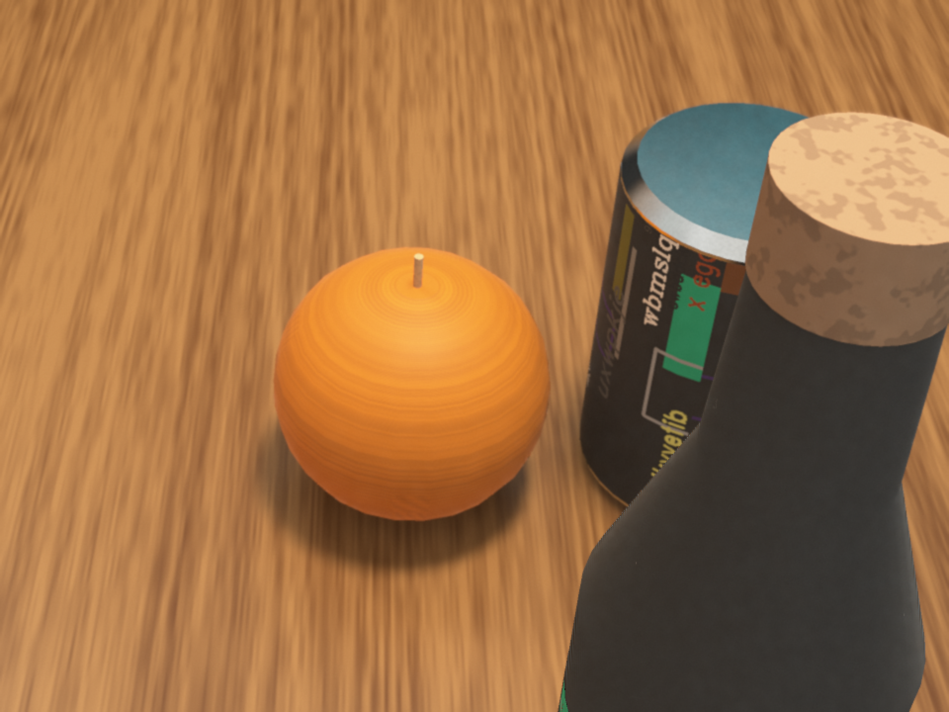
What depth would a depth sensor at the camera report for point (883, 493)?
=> Approximately 22.6 centimetres
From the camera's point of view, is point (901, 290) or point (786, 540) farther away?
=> Point (786, 540)
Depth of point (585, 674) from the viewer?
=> Approximately 26.1 centimetres
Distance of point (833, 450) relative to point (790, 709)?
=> Approximately 4.8 centimetres
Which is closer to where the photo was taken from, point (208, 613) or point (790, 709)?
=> Point (790, 709)
